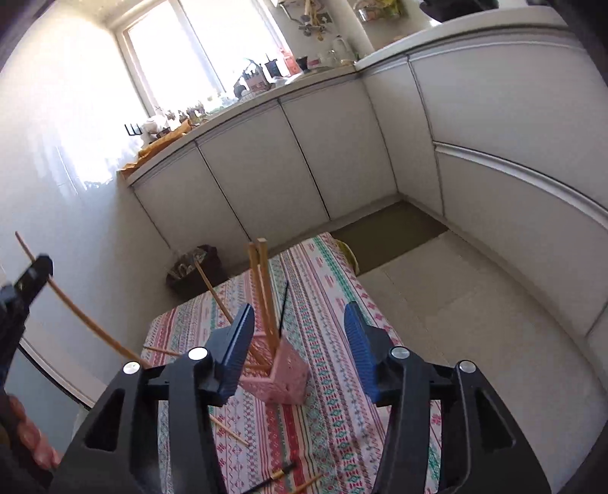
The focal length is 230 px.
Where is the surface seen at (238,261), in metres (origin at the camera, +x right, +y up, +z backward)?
(-0.312, -0.052, -1.172)

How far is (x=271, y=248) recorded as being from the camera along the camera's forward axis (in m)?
1.170

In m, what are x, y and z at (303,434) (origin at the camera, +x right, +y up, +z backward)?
(0.005, -0.245, -0.244)

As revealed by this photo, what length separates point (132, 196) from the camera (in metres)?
0.877

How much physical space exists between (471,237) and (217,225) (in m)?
1.089

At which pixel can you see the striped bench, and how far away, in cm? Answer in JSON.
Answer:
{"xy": [334, 399], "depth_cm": 27.3}

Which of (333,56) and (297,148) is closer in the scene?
(297,148)

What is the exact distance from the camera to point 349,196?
1105 mm

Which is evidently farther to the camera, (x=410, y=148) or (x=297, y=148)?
(x=297, y=148)

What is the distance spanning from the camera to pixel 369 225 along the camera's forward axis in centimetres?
112.0

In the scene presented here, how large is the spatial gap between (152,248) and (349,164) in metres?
0.988

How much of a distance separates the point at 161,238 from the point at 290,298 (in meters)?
0.872

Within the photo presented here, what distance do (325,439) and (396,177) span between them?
113.9cm

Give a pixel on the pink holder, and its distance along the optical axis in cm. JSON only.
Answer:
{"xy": [283, 376], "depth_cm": 25.7}

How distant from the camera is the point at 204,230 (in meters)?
1.055

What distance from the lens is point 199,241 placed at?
1078 mm

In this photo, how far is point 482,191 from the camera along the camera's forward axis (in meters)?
0.524

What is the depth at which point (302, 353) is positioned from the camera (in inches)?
14.21

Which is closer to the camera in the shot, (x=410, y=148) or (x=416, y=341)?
(x=416, y=341)
